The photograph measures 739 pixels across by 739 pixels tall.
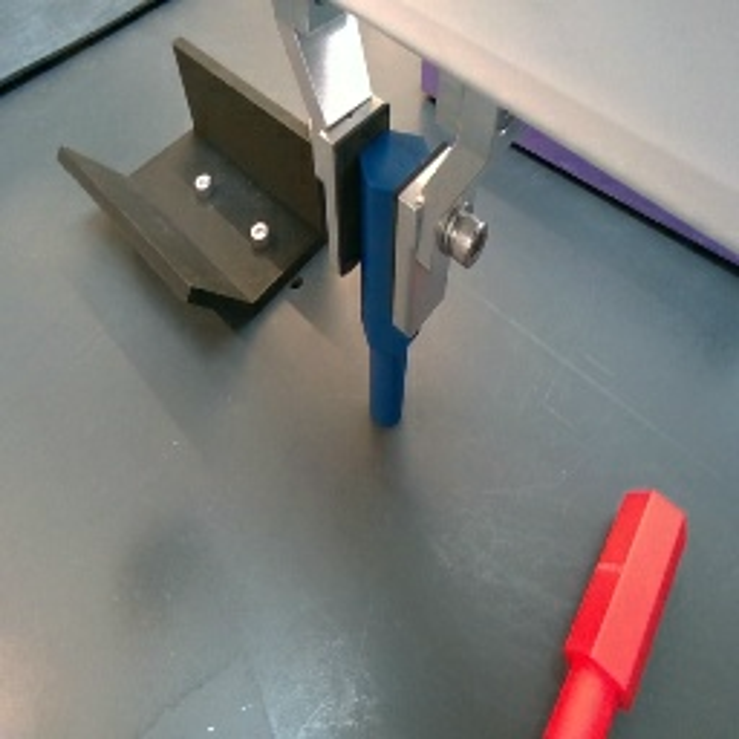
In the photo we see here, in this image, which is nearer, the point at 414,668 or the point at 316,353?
the point at 414,668

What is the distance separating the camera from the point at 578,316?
22.6 cm

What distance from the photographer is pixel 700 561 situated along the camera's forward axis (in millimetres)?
173

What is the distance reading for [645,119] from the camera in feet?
0.20

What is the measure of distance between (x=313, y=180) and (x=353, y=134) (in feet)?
0.34

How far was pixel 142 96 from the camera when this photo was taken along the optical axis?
325 mm

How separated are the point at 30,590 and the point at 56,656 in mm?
25

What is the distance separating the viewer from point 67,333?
23.1 cm

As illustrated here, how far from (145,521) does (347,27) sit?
0.522 feet

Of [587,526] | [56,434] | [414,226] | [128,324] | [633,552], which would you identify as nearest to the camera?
[414,226]

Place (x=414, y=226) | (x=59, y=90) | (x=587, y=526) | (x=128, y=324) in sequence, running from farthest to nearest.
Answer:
(x=59, y=90)
(x=128, y=324)
(x=587, y=526)
(x=414, y=226)

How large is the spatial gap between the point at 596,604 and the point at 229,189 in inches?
9.47

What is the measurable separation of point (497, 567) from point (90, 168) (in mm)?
249

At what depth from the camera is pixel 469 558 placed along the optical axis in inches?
6.93

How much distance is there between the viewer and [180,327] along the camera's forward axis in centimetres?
23.1

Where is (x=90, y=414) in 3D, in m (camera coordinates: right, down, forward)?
(-0.126, 0.016, 0.209)

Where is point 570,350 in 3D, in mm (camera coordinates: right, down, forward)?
(101, -7, 217)

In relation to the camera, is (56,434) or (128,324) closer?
(56,434)

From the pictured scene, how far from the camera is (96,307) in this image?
23.8cm

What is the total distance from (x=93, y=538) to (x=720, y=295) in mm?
308

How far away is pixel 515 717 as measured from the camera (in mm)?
152

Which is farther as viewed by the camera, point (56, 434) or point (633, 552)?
point (56, 434)

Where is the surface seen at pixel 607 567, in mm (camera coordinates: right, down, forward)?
(88, 53, 159)
